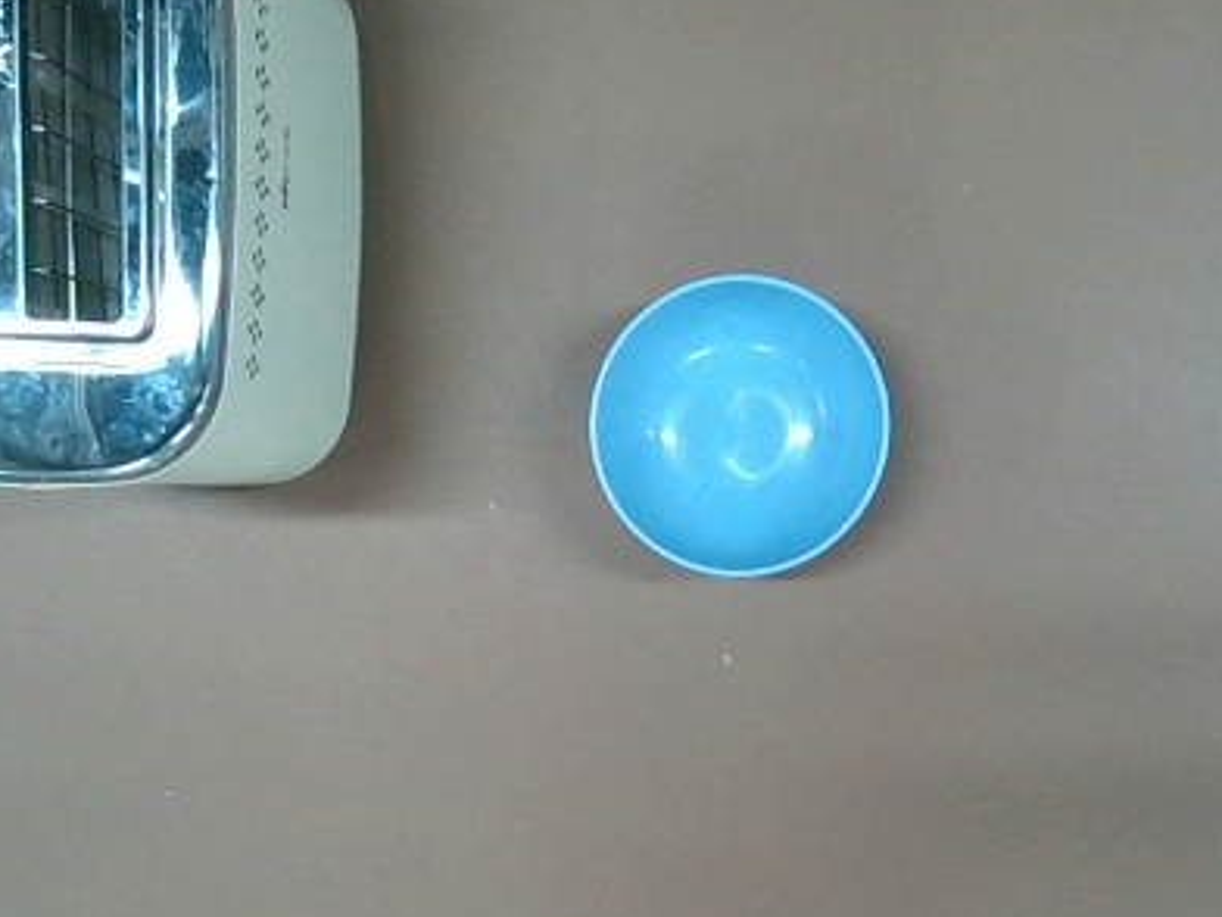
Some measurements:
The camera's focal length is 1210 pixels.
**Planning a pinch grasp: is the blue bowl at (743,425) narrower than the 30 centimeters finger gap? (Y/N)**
Y

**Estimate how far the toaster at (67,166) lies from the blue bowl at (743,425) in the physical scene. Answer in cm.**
Approx. 29.8 centimeters

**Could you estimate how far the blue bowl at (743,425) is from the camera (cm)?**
Approx. 57.8 centimeters

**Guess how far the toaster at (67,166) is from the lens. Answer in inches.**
Approx. 17.4 inches

